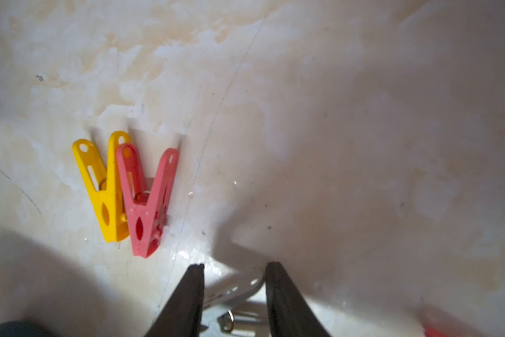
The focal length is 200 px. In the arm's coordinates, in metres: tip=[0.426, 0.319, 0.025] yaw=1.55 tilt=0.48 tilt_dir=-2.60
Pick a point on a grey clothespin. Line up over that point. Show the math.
Grey clothespin: pixel (237, 287)
Spot straight below the gripper: (246, 270)
Gap right in the image ≈ -0.005 m
Gap up in the image ≈ -0.008 m
Image right, in the arm's axes = (cos(yaw), sin(yaw)) = (cos(1.55), sin(1.55)) = (0.021, 1.000)
Image up, in the arm's axes = (-sin(yaw), cos(yaw)) = (-1.000, 0.021)
Move = gap right × image right + gap up × image up = -0.005 × (0.021, 1.000) + (-0.008) × (-1.000, 0.021) = (0.008, -0.005) m
New position = tip + move = (0.426, 0.319) + (0.008, -0.005) = (0.434, 0.314) m
Length of the move = √(0.008² + (-0.005)²) = 0.009 m
Lined up before the move (within 0.02 m)? 0.009 < 0.02, so yes
